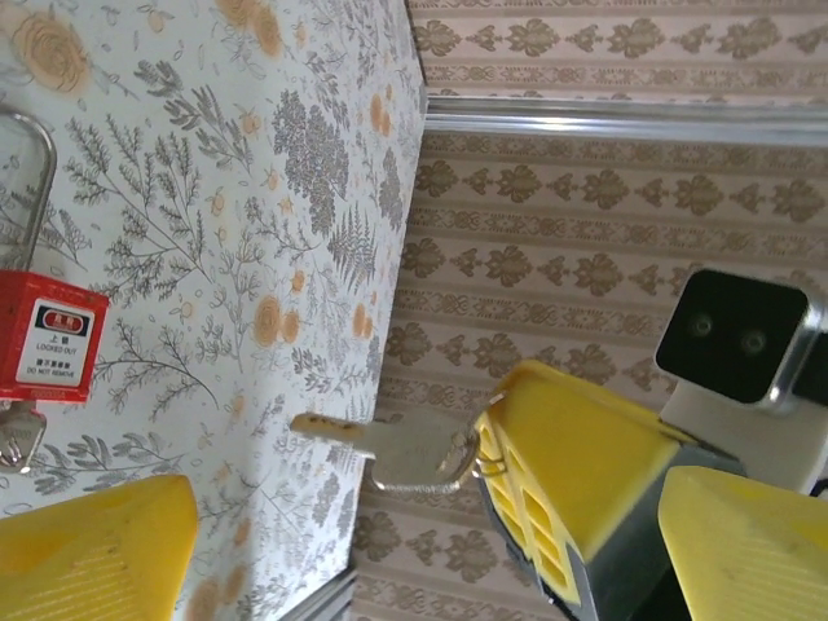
**Question:** Sideways adjustment for the key at (21, 423), in cm? No need to be exact.
**Answer:** 15 to the left

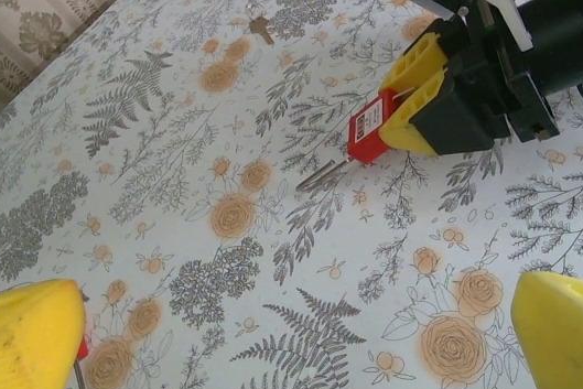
**Question:** Sideways adjustment for the small key at (257, 26), in cm? No need to be exact.
**Answer:** 4 to the left

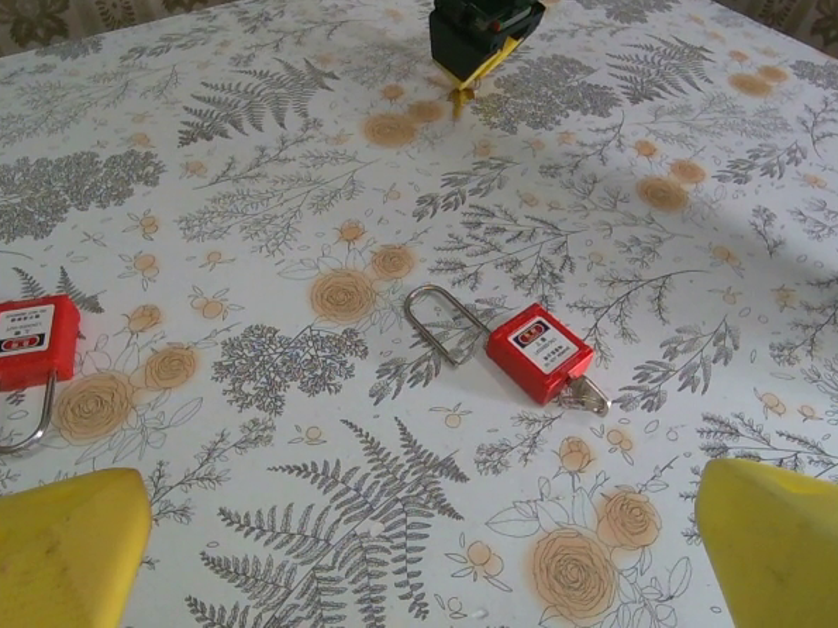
**Question:** Sideways adjustment for the padlock at (33, 333), in cm? No need to be exact.
**Answer:** 20 to the left

